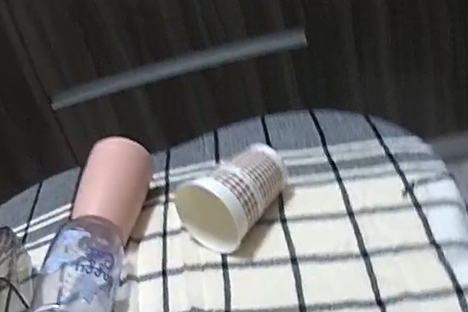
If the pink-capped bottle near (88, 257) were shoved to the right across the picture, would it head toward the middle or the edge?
The middle.
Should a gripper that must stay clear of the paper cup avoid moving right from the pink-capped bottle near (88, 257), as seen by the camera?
Yes.
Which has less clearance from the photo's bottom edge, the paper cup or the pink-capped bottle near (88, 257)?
The pink-capped bottle.
